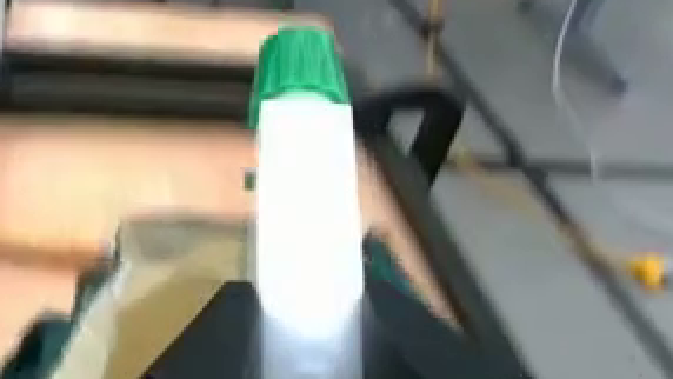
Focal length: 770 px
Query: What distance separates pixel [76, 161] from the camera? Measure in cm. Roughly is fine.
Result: 50
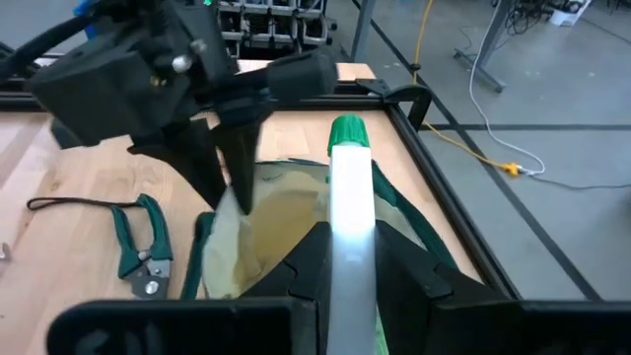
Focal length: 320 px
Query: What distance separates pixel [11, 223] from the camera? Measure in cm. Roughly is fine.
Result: 34
